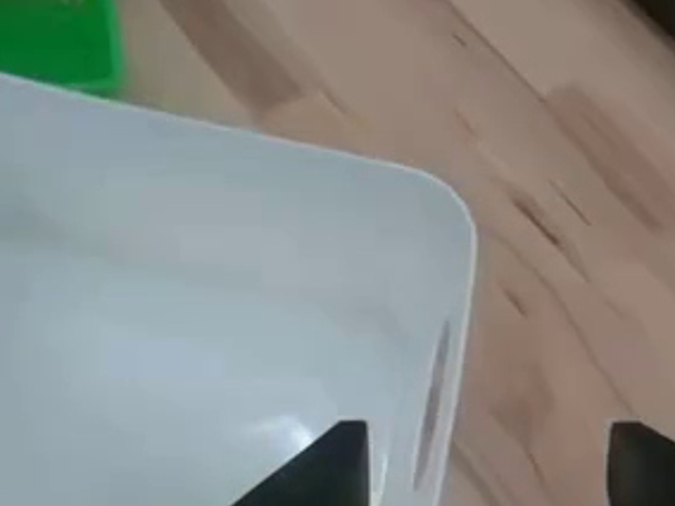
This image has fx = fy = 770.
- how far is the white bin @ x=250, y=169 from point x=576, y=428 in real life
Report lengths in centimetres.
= 15.4
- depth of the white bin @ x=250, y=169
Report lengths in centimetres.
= 25.4
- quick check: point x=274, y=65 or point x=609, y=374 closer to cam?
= point x=609, y=374
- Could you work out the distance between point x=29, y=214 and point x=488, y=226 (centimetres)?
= 18.3
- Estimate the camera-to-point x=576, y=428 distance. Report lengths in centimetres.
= 28.4
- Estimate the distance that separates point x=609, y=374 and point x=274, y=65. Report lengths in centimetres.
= 20.6
